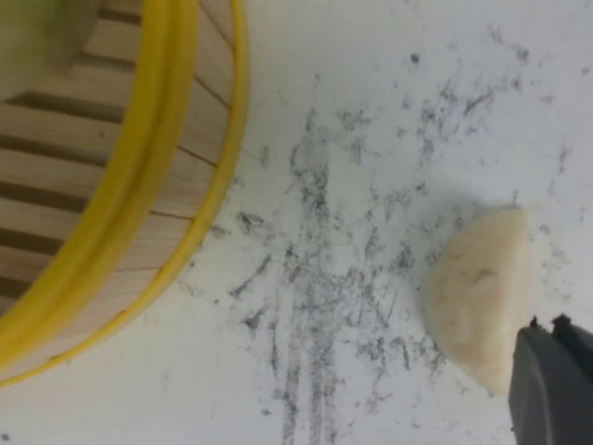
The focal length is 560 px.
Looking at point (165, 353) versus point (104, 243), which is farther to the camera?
point (165, 353)

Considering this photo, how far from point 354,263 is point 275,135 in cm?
4.9

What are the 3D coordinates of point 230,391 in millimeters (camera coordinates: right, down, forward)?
(-22, 57, 189)

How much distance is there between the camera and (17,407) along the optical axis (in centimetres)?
20.3

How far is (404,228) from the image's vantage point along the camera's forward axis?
17.5 centimetres

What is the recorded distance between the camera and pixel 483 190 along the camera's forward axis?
0.564 feet

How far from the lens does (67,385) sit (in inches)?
7.85

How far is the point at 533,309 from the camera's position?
0.171m

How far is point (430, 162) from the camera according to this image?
0.571ft

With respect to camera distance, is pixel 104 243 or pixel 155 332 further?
pixel 155 332

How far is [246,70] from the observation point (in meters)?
0.178

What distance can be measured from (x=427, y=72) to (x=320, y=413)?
11.5 cm

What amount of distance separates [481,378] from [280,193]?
0.086m

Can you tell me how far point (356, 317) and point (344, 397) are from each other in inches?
1.06

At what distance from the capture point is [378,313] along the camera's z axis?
179mm

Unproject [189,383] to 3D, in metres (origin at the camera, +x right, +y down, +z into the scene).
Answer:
(-0.036, 0.055, 0.192)

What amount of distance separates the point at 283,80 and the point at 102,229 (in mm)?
83

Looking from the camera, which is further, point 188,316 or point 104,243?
point 188,316

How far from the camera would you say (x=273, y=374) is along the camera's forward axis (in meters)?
0.186

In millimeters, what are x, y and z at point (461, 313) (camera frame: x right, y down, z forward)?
(50, 28, 169)

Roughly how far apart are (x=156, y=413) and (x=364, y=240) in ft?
0.306
